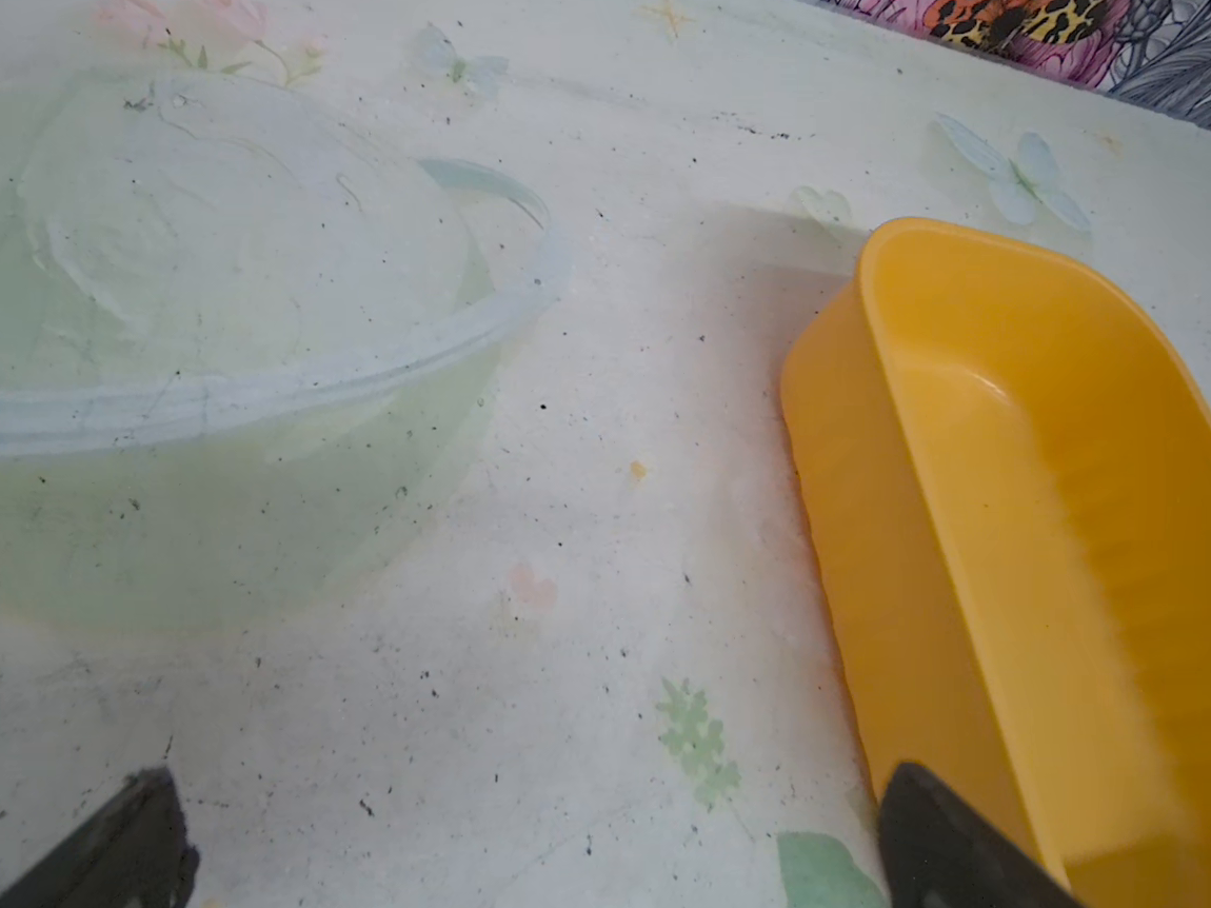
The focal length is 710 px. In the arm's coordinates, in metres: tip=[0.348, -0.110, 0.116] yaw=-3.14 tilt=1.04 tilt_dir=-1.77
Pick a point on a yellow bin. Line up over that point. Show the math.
Yellow bin: pixel (1084, 638)
Where the gripper would land: (397, 844)
Gap right in the picture ≈ 0.277 m
Gap up in the picture ≈ 0.069 m
Picture right, in the arm's axes = (cos(yaw), sin(yaw)) = (cos(-3.14), sin(-3.14)) = (-1.000, -0.002)
Picture up, in the arm's axes = (-sin(yaw), cos(yaw)) = (0.002, -1.000)
Move = gap right × picture right + gap up × picture up = 0.277 × (-1.000, -0.002) + 0.069 × (0.002, -1.000) = (-0.277, -0.070) m
New position = tip + move = (0.348, -0.110) + (-0.277, -0.070) = (0.071, -0.180) m
Distance to move = √((-0.277)² + (-0.070)²) = 0.286 m
Already lined up (within 0.02 m)? 0.286 ≥ 0.02, so no
